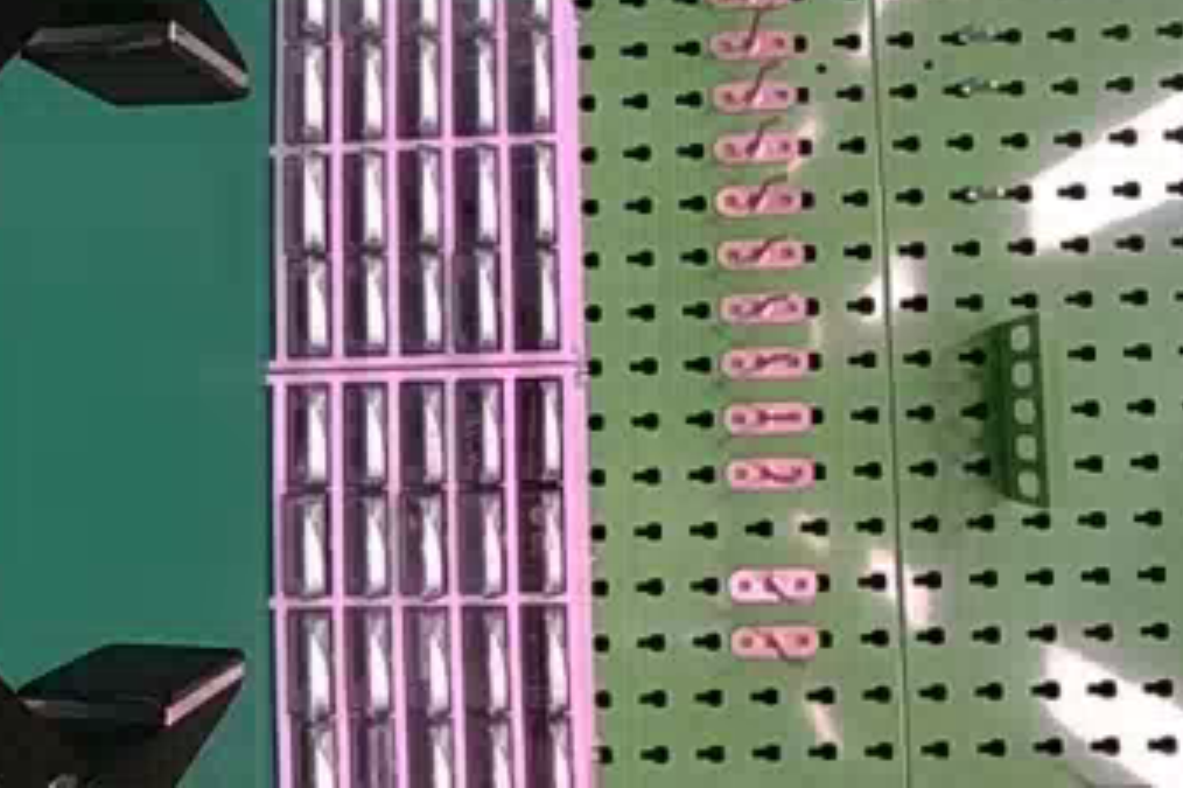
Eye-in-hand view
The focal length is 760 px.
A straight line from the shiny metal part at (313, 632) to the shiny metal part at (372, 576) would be 2 inches long.
